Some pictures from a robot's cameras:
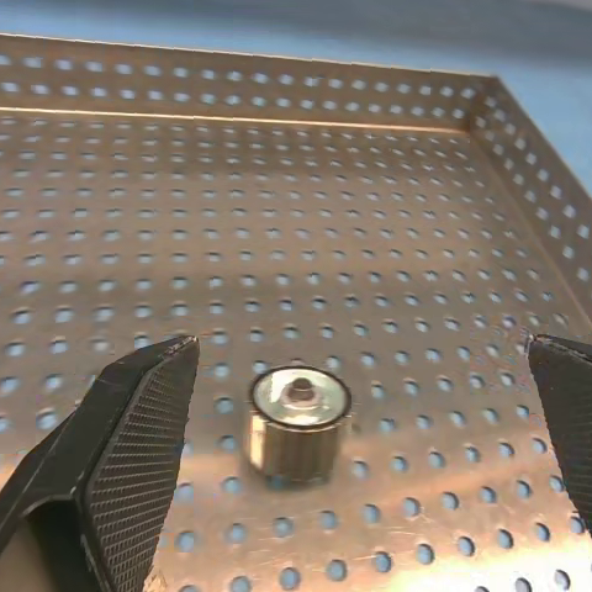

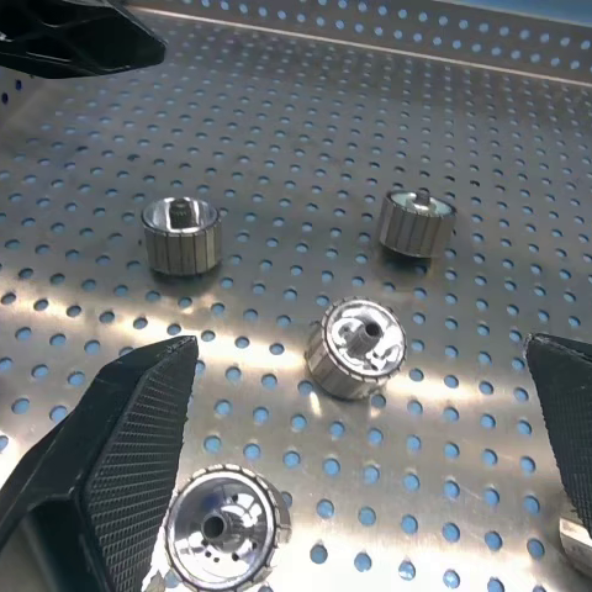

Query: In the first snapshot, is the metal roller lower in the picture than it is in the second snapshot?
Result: yes
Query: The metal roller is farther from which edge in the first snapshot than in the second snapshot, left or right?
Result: left
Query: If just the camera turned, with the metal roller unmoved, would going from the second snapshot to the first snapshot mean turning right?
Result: no
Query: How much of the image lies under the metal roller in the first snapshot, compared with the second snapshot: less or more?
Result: less
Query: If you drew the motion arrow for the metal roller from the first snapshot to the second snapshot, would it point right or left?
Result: left
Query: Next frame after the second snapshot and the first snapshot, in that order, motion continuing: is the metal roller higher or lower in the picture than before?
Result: lower
